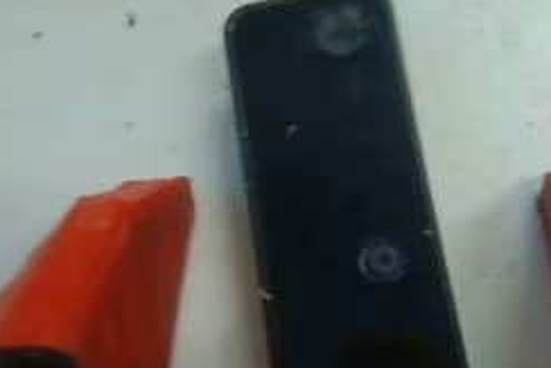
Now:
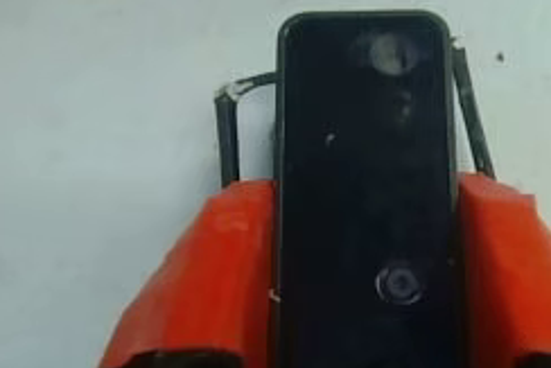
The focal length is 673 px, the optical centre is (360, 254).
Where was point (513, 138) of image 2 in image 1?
out of view
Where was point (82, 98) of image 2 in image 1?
out of view
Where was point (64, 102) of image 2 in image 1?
out of view
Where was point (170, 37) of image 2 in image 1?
out of view
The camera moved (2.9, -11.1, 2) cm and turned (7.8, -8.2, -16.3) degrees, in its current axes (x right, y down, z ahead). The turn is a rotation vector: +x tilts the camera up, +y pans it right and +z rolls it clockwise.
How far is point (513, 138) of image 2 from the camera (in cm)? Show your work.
Same point in image 1: out of view, so can't triangulate
Estimated depth ≈ 14.5 cm
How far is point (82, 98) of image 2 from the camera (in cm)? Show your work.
Same point in image 1: out of view, so can't triangulate
Estimated depth ≈ 16.2 cm
